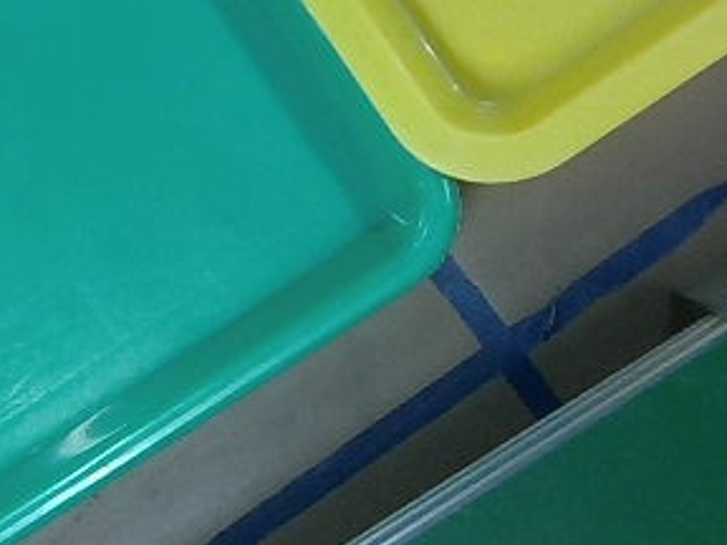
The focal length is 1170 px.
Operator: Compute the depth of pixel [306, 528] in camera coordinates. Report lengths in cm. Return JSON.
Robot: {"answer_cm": 40.1}
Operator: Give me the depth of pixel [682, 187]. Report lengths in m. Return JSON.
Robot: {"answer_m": 0.374}
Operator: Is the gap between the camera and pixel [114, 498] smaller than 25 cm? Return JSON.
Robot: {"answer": false}
